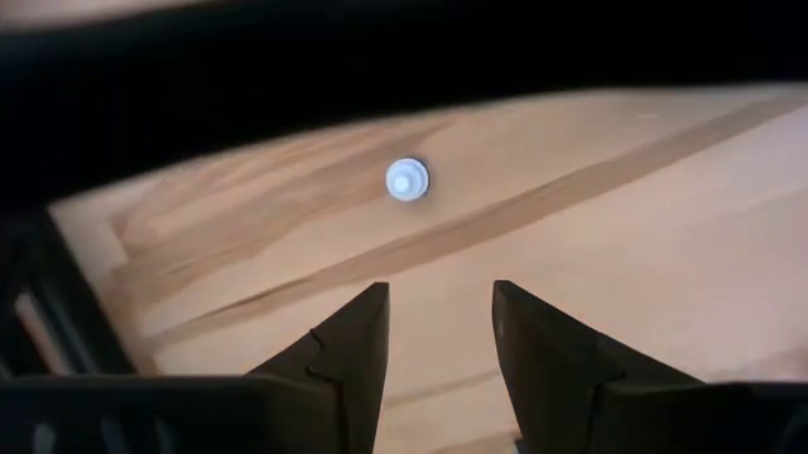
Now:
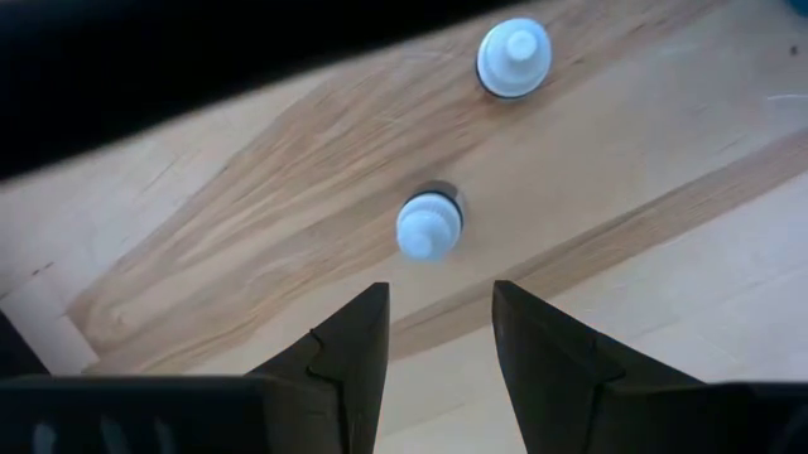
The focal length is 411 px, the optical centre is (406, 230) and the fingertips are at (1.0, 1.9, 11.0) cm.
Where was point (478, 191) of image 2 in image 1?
[443, 159]
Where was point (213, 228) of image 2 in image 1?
[244, 164]
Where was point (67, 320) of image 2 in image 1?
[108, 226]
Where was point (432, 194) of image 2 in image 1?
[411, 159]
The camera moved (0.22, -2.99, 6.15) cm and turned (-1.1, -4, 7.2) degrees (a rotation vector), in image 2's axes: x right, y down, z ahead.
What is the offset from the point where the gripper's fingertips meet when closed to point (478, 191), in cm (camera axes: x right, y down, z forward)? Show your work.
Match in image 1: (443, 159)
Lens distortion: small
Without the rotation = (443, 159) rotated by (1.1, 4, -7.2) degrees = (462, 144)
Disparity in y = 144 − 191 = -47 px
Pixels from centre = 144 − 230 = -86 px
Depth = (focal length × move down − pixels from centre × move ahead) ÷ disparity = (411 × (-2.99) − (-86) × 6.15) ÷ (-47) = (-1228.89 − (-528.9)) ÷ (-47) = -699.99 ÷ (-47) = 14.9 cm
Right of the camera = (x − centre x) × depth ÷ focal length = (478 − 406) × 14.9 ÷ 411 = 2.6 cm
Down from the camera = (y − centre y) × depth ÷ focal length = (191 − 230) × 14.9 ÷ 411 = -1.4 cm
From the fingertips = (right, down, depth) − fingertips = (2.6, -1.4, 14.9) − (1.0, 1.9, 11.0) = (1.6, -3.3, 3.9) cm
Is that point where the fingertips would close? no
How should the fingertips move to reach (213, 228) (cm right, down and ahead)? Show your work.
Match in image 1: (244, 164)
Lens distortion: small
Without the rotation = (244, 164) rotated by (1.1, 4, -7.2) degrees = (269, 176)
Disparity in x = 269 − 213 = 56 px
Pixels from centre = 269 − 406 = -137 px
Depth = (focal length × move right − pixels from centre × move ahead) ÷ disparity = (411 × 0.22 − (-137) × 6.15) ÷ 56 = (90.42 − (-842.55)) ÷ 56 = 932.97 ÷ 56 = 16.7 cm
Right of the camera = (x − centre x) × depth ÷ focal length = (213 − 406) × 16.7 ÷ 411 = -7.8 cm
Down from the camera = (y − centre y) × depth ÷ focal length = (228 − 230) × 16.7 ÷ 411 = -0.1 cm
From the fingertips = (right, down, depth) − fingertips = (-7.8, -0.1, 16.7) − (1.0, 1.9, 11.0) = (-8.8, -2.0, 5.7) cm
Is that point where the fingertips would close? no
